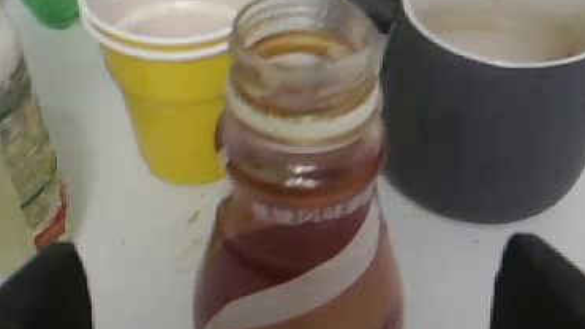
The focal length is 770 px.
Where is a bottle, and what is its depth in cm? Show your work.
Pixel: (299, 302)
Endpoints: (209, 246), (389, 246)
Size in pixels = 389 - 209 = 180 px
Physical size ≈ 4.2 cm
Distance = focal length · physical size / size in pixels = 770 · 4.2 / 180 = 18.0 cm
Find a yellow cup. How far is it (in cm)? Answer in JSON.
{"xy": [160, 3], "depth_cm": 32.1}
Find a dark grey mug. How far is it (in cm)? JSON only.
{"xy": [497, 65], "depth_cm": 25.7}
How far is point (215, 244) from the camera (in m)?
0.18
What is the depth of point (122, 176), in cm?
32.7
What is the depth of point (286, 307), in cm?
17.1
